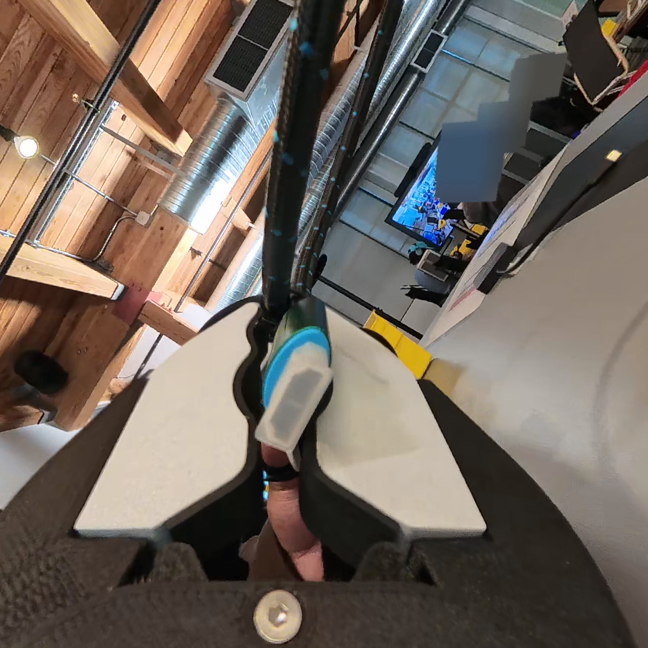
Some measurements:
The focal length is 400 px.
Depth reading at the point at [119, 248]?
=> 330.5 centimetres.
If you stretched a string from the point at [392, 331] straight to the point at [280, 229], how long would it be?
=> 48.8 centimetres.
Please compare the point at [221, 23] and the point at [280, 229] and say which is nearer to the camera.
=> The point at [280, 229].
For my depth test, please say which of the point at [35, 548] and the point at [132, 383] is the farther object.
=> The point at [132, 383].
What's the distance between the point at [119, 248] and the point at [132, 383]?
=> 369.8 centimetres.
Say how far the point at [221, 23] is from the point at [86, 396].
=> 324.1 centimetres.
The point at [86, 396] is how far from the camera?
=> 328.1 centimetres.
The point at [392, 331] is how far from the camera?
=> 56.2 centimetres.
